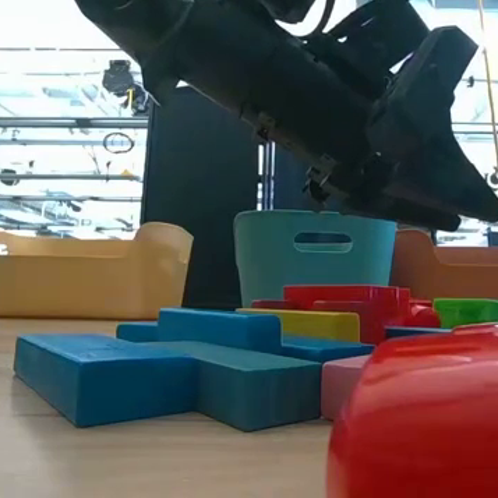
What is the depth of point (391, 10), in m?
0.265
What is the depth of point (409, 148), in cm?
19.3
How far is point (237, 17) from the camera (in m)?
0.245
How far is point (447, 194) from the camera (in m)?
0.247
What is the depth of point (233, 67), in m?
0.248
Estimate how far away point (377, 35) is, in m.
0.261
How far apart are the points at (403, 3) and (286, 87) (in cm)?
9.1
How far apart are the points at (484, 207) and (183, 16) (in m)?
0.197
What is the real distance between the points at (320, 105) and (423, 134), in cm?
8.0
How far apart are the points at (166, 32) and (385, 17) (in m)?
0.125
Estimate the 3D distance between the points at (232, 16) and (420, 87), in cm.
11.9
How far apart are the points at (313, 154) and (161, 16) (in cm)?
12.2
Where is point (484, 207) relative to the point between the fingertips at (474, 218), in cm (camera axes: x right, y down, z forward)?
-0.6, -0.5, -2.7
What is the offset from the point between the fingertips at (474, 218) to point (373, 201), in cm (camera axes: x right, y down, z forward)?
-6.0, -1.2, 1.8
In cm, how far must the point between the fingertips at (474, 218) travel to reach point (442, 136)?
6.7
